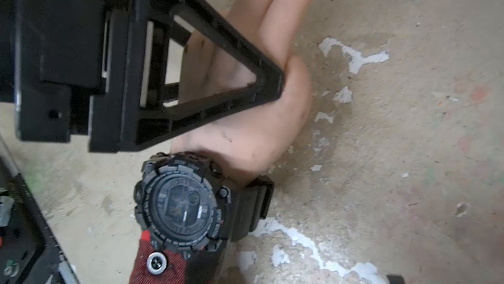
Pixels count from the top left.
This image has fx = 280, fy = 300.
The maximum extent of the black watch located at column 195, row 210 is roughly 7 cm.
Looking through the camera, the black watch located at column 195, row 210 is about 15 cm away.
